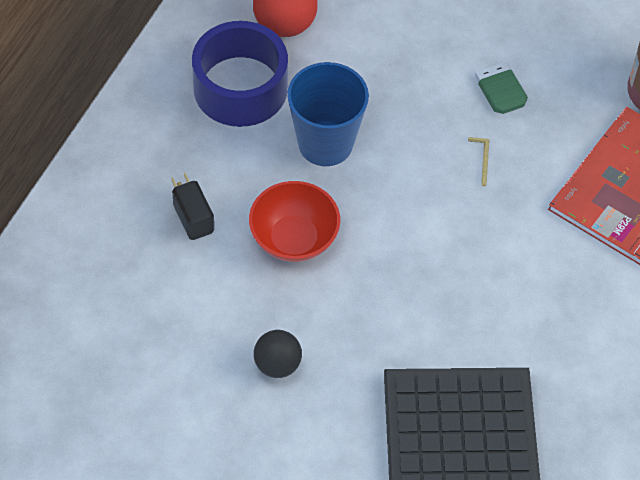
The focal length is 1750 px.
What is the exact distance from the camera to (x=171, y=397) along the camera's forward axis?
1.56 m

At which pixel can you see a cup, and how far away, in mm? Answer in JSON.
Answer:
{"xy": [327, 105], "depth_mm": 1694}

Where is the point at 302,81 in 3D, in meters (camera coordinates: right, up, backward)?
(-0.017, 0.150, -1.654)

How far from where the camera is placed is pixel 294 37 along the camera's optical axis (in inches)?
69.62

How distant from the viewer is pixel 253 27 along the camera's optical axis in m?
1.71

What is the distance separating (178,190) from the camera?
5.345 ft

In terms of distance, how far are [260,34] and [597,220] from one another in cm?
37.3

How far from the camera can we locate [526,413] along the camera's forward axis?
5.059ft

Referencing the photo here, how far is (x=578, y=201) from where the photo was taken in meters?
1.66

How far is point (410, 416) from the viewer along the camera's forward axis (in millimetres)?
1534

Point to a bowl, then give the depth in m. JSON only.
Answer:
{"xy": [294, 220], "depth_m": 1.651}

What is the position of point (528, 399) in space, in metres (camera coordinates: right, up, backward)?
(0.184, -0.141, -1.549)

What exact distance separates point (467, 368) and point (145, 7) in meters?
0.84

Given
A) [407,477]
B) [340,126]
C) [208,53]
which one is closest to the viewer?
[407,477]

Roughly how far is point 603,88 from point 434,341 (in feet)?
1.11

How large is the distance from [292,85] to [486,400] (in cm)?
34.7

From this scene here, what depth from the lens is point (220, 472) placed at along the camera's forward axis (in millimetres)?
1520

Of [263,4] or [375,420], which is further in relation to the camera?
[263,4]
